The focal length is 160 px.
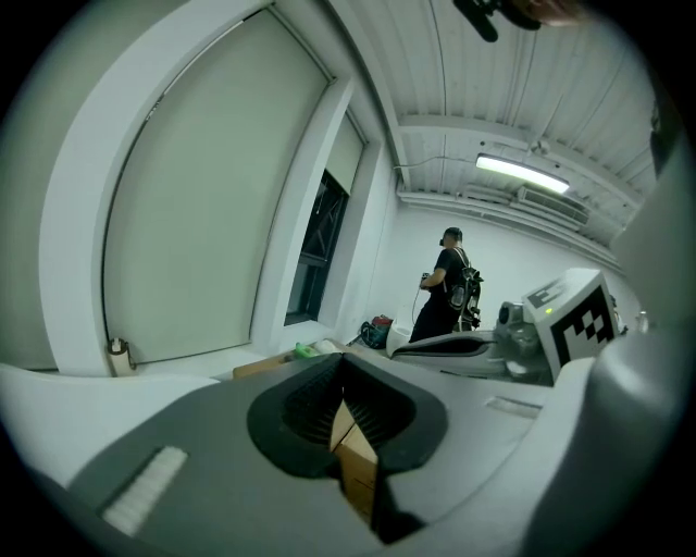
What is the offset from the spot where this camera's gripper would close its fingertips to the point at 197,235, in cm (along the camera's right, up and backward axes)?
(-68.4, 23.7, -47.7)

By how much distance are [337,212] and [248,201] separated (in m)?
1.096

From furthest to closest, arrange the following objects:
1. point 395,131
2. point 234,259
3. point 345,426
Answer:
1. point 395,131
2. point 234,259
3. point 345,426

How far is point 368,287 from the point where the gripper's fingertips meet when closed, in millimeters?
2299

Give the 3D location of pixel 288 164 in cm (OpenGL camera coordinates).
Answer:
(-36.7, 71.6, -91.0)

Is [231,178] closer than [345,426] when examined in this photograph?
No

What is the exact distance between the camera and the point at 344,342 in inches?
82.50

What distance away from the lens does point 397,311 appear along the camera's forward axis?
288.4 centimetres

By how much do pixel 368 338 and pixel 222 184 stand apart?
2726 mm

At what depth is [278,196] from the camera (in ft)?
3.033

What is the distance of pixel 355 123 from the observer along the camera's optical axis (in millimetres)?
1351

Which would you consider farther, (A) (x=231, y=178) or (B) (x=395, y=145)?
(B) (x=395, y=145)

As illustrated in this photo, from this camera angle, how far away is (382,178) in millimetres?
1869

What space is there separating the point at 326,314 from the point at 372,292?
109.9 cm

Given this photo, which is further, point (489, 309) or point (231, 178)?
point (489, 309)

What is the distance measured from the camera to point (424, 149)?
182.4 centimetres

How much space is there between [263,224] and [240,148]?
0.439 meters

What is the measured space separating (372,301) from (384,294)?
333 mm

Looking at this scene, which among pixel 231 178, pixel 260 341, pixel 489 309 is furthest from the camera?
pixel 489 309

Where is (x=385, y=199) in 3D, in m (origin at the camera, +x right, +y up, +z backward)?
(0.564, 1.080, -2.169)

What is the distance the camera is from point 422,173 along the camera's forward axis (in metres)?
2.378

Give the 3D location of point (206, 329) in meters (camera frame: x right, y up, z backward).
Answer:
(-0.749, -0.288, -0.702)

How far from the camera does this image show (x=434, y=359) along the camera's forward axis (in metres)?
0.119

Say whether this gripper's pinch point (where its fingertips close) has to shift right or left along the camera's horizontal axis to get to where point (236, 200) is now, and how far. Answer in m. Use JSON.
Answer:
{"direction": "left", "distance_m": 0.566}

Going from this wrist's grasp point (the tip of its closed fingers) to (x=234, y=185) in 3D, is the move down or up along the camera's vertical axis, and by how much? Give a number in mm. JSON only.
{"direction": "up", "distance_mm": 507}

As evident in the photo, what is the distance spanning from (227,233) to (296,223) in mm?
367

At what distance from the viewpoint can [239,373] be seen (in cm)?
56.1
